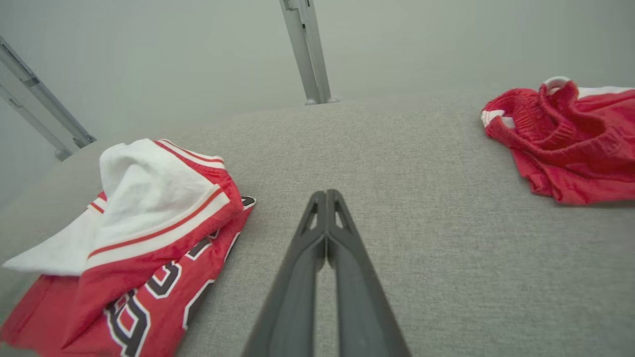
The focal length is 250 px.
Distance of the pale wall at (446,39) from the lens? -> 54.0 cm.
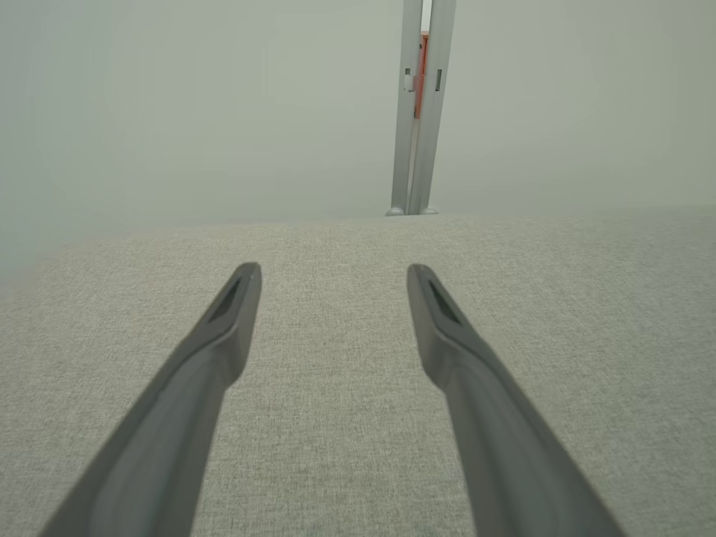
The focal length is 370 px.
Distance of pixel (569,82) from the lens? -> 65.3 cm.
